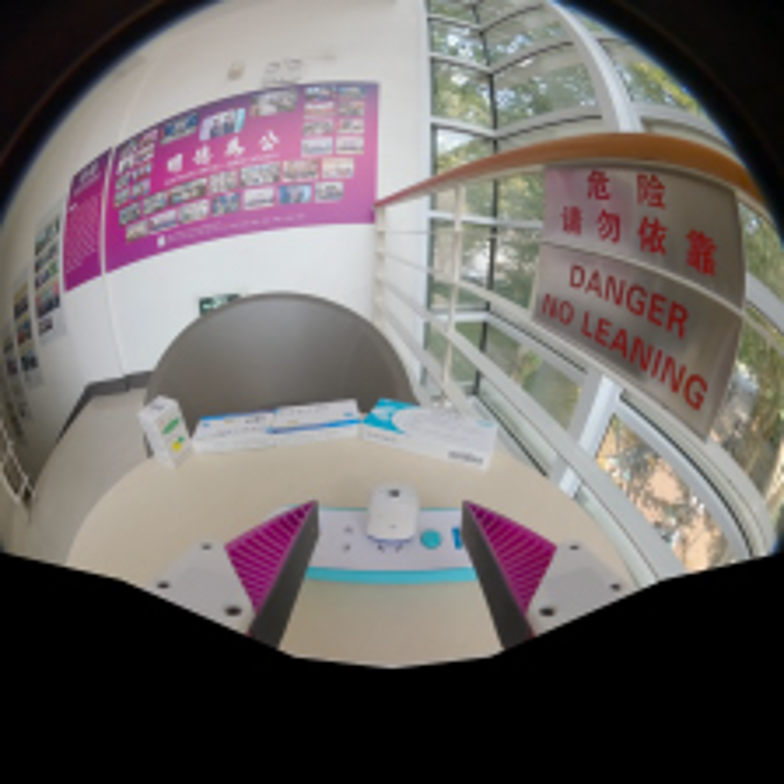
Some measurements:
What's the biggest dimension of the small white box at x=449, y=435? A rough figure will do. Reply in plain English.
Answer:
Physically, the small white box at x=449, y=435 is about 153 millimetres in length.
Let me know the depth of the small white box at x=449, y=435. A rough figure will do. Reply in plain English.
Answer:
The depth of the small white box at x=449, y=435 is 343 millimetres.
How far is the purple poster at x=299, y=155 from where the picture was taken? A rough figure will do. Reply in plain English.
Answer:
The purple poster at x=299, y=155 appears at a camera distance of 1480 millimetres.
